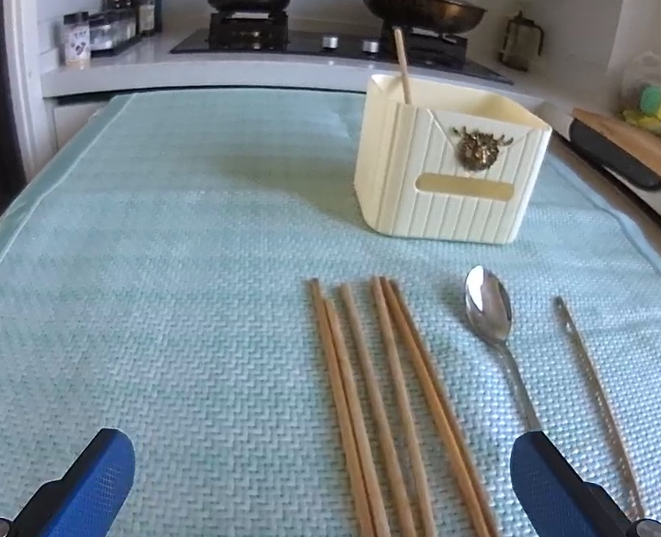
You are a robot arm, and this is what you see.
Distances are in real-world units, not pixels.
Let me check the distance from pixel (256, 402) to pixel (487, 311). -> I get 177mm.
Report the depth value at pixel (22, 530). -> Approximately 58mm.
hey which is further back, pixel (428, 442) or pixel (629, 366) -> Pixel (629, 366) is more distant.
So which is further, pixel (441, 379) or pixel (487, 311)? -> That would be pixel (487, 311).
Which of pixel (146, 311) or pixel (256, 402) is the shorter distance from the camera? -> Going with pixel (256, 402).
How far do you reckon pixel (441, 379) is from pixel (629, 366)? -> Straight line: 175mm.
